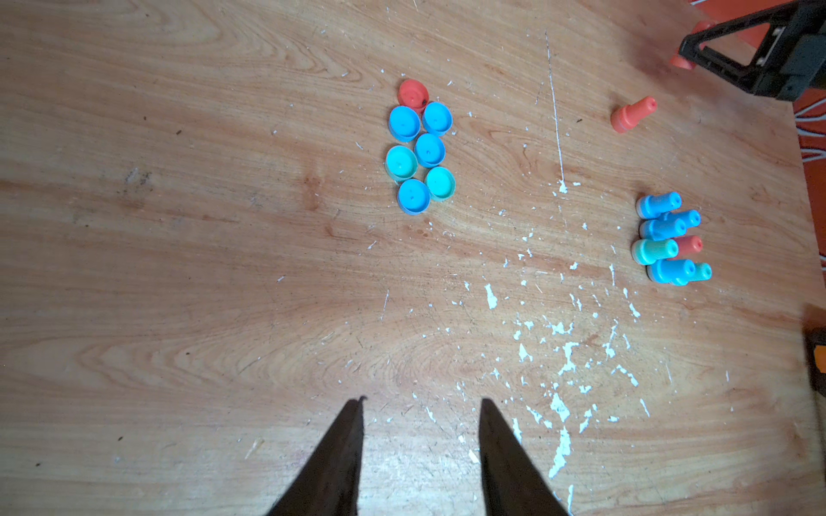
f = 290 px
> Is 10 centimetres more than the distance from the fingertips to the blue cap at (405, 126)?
Nope.
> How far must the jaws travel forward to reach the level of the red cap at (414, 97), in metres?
~0.220 metres.
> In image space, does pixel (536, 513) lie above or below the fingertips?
Below.
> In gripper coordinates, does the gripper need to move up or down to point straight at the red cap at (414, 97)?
Up.
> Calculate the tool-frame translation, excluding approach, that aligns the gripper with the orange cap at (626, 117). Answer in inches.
Right by 9.4 inches, up by 2.6 inches.
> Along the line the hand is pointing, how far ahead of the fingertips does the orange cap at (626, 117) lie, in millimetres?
~296 millimetres.
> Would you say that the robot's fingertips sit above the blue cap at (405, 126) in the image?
Nope.
